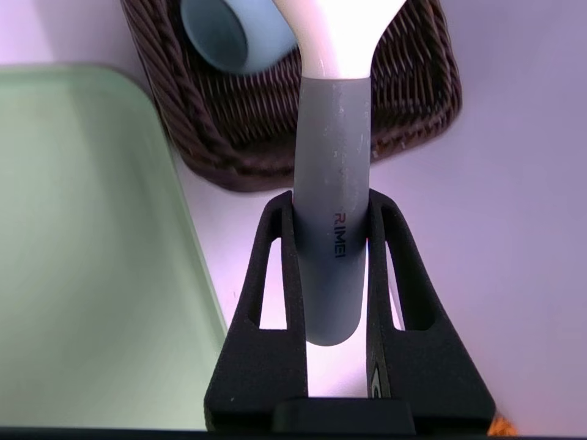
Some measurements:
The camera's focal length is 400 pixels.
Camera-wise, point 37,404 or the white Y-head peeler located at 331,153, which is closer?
The white Y-head peeler located at 331,153
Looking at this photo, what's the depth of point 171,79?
15.2 cm
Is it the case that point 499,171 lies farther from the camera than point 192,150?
Yes
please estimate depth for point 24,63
21.0 cm
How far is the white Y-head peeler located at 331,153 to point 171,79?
8.3 cm
